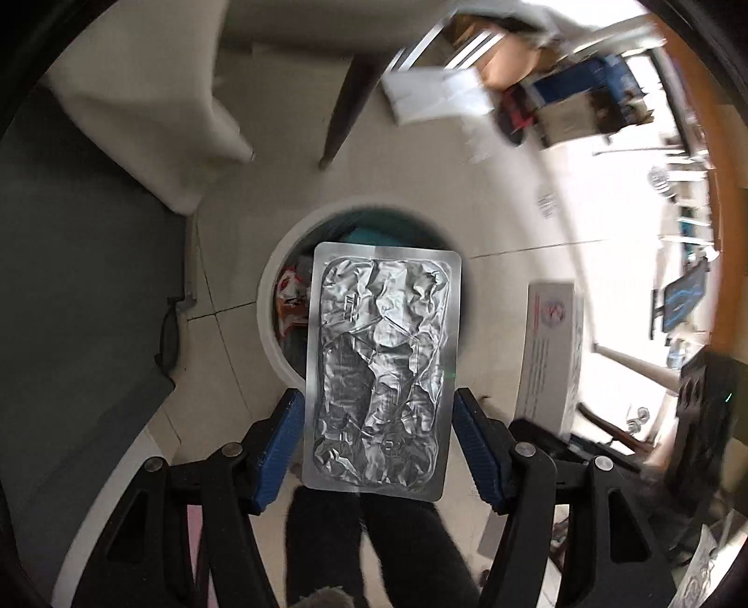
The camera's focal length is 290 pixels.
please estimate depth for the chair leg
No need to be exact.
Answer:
Depth: 0.23 meters.
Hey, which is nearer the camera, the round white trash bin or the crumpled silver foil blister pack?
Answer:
That's the crumpled silver foil blister pack.
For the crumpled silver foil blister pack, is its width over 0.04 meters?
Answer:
yes
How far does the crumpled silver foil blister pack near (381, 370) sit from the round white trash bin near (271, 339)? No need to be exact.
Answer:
roughly 0.18 meters
